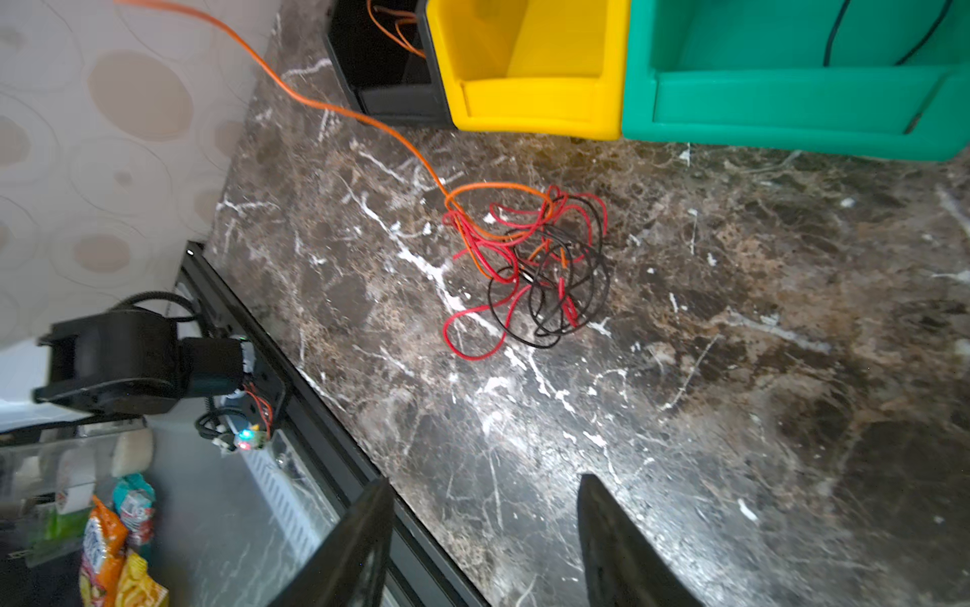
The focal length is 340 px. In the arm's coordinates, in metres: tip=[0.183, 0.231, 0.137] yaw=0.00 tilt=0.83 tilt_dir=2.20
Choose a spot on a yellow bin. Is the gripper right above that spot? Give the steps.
Yellow bin: at (530, 57)
Where the gripper would land: (597, 423)
Offset right in the picture: about -0.031 m
Offset up in the picture: about 0.241 m
Picture right, in the arm's axes = (cos(yaw), sin(yaw)) = (cos(0.00), sin(0.00)) = (1.000, 0.000)
Picture up, in the arm's axes = (-sin(yaw), cos(yaw)) = (0.000, 1.000)
Move = offset right * picture right + offset up * picture up = -0.031 * (1.000, 0.000) + 0.241 * (0.000, 1.000) = (-0.031, 0.241) m
Target = tip + move = (0.183, 0.231) + (-0.031, 0.241) = (0.152, 0.472) m
Length of the move = sqrt((-0.031)^2 + 0.241^2) = 0.243 m
Lined up (within 0.02 m)? 0.243 >= 0.02, so no
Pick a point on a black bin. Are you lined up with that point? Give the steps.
Black bin: at (402, 74)
Where the gripper would land: (597, 423)
Offset right in the picture: about -0.162 m
Offset up in the picture: about 0.288 m
Picture right, in the arm's axes = (cos(yaw), sin(yaw)) = (cos(0.00), sin(0.00)) = (1.000, 0.000)
Picture up, in the arm's axes = (-sin(yaw), cos(yaw)) = (0.000, 1.000)
Move = offset right * picture right + offset up * picture up = -0.162 * (1.000, 0.000) + 0.288 * (0.000, 1.000) = (-0.162, 0.288) m
Target = tip + move = (0.183, 0.231) + (-0.162, 0.288) = (0.021, 0.519) m
Length of the move = sqrt((-0.162)^2 + 0.288^2) = 0.330 m
Lined up (within 0.02 m)? 0.330 >= 0.02, so no
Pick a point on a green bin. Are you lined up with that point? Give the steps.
Green bin: at (729, 77)
Where the gripper would land: (597, 423)
Offset right in the picture: about 0.077 m
Offset up in the picture: about 0.147 m
Picture right, in the arm's axes = (cos(yaw), sin(yaw)) = (cos(0.00), sin(0.00)) = (1.000, 0.000)
Picture up, in the arm's axes = (-sin(yaw), cos(yaw)) = (0.000, 1.000)
Move = offset right * picture right + offset up * picture up = 0.077 * (1.000, 0.000) + 0.147 * (0.000, 1.000) = (0.077, 0.147) m
Target = tip + move = (0.183, 0.231) + (0.077, 0.147) = (0.260, 0.378) m
Length of the move = sqrt(0.077^2 + 0.147^2) = 0.166 m
Lined up (within 0.02 m)? 0.166 >= 0.02, so no
